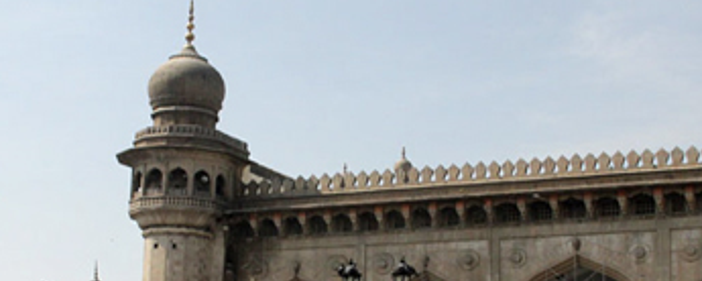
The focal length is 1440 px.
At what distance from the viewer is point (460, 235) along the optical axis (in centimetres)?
3506

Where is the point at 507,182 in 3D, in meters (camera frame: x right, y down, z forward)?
(3.72, 1.00, 34.18)

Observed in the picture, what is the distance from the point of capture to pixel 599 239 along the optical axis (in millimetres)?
33573

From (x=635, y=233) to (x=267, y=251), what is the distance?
9555 millimetres

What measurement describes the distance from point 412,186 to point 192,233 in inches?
225

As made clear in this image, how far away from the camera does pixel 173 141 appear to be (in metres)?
36.1

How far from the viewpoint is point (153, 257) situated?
3626 cm

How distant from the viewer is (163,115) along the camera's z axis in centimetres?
3688

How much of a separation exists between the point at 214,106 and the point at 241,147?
1282mm

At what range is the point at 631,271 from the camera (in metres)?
33.1

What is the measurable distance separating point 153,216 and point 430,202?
7044 millimetres

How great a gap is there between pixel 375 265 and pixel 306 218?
227 centimetres

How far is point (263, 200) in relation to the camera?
36.8 metres

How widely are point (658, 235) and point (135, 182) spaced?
1333cm

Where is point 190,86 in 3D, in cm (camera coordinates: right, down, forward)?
(-411, -137, 3668)

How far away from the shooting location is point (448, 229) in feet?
116

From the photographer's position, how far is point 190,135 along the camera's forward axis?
119 feet

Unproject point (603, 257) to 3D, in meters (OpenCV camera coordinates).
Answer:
(5.87, 2.73, 33.46)
